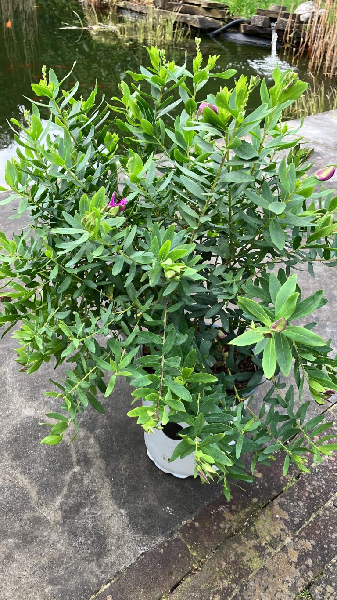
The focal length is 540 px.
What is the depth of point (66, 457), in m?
1.219
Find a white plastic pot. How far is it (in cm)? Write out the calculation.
Position in the image: (167, 447)
Edges: (142, 402), (192, 473)
Size in pixels = √((192 - 142)² + (473 - 402)²) = 87 px
Actual size ≈ 18.5 cm
Distance = focal length × actual size / size in pixels = 540 × 18.5 / 87 = 114.8 cm
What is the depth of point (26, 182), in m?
0.926
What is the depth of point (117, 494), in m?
1.155
